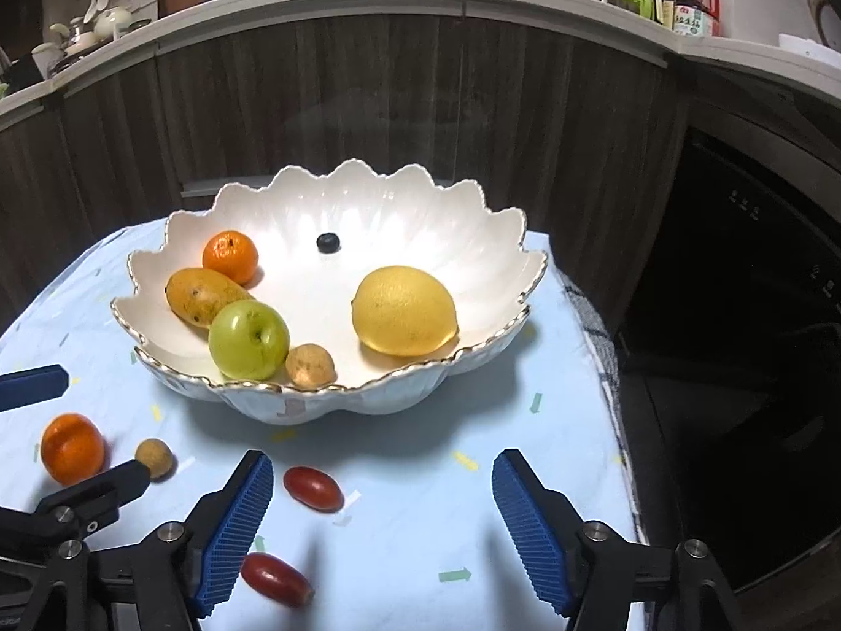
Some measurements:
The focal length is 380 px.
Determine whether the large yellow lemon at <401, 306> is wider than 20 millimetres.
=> Yes
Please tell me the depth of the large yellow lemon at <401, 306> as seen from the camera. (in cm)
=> 20.1
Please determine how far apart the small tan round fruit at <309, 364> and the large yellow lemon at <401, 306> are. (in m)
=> 0.059
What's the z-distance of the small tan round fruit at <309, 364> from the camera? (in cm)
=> 20.5
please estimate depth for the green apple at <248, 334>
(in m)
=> 0.194
